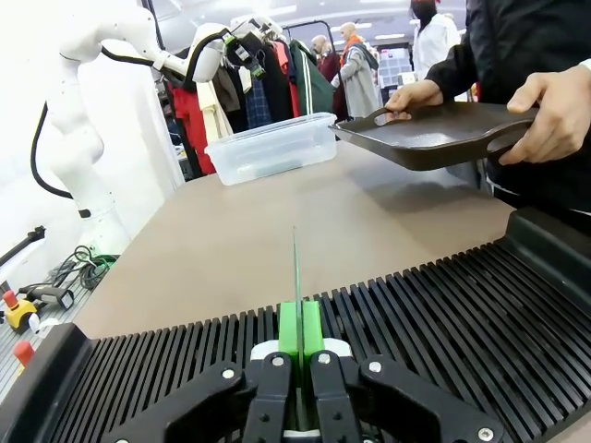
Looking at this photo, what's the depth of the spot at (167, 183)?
207.4 cm
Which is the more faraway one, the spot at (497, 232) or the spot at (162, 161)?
The spot at (162, 161)
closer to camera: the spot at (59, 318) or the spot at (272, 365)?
The spot at (272, 365)
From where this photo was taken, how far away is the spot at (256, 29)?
73.0 cm
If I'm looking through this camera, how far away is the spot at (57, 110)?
71.3 cm
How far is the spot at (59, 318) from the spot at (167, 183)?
154.3 cm
